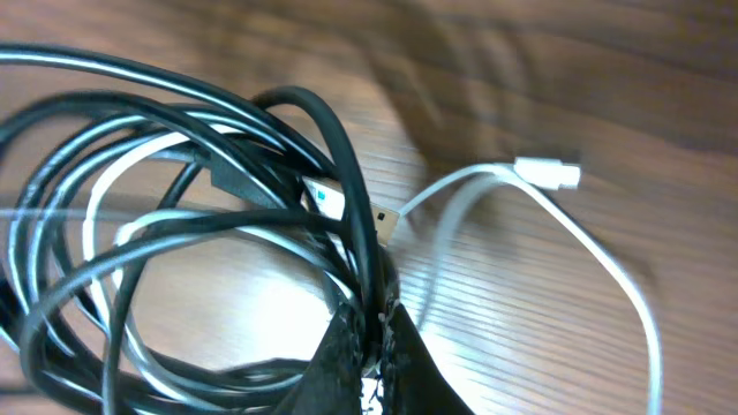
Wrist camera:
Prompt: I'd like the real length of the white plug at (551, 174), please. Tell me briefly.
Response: About 2.5 cm, I think.

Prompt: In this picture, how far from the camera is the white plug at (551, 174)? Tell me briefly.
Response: 15.0 cm.

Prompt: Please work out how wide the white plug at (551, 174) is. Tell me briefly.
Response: Best guess: 1.2 cm.

